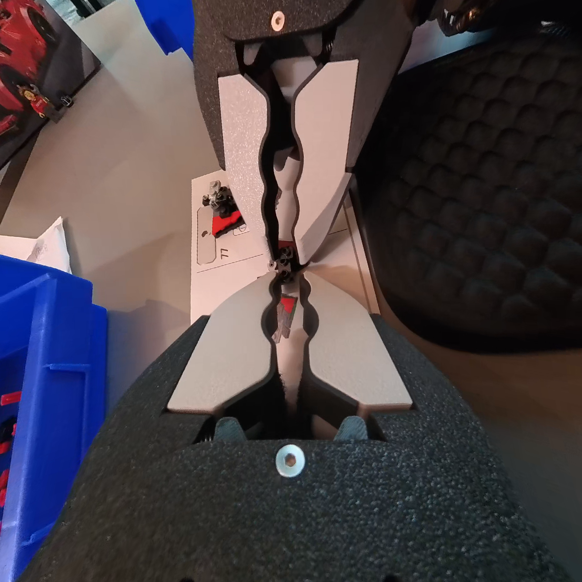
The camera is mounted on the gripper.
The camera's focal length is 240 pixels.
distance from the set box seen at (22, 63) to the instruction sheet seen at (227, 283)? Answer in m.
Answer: Best guess: 0.436 m.
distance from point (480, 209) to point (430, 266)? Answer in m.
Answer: Best guess: 0.037 m.
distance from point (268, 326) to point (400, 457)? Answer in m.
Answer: Best guess: 0.062 m.
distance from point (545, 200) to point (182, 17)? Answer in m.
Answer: Best guess: 0.325 m.
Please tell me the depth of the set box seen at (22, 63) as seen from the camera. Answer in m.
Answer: It's about 0.313 m away.
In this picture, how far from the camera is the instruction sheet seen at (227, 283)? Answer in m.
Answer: 0.176 m or so.
